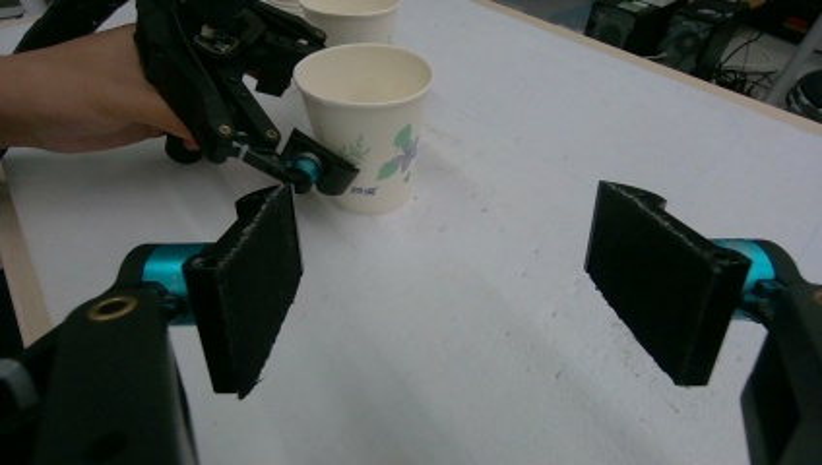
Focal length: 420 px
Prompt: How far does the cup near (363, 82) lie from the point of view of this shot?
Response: roughly 25.2cm

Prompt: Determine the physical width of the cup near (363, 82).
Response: roughly 5.7cm

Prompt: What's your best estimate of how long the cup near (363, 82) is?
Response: roughly 9.6cm

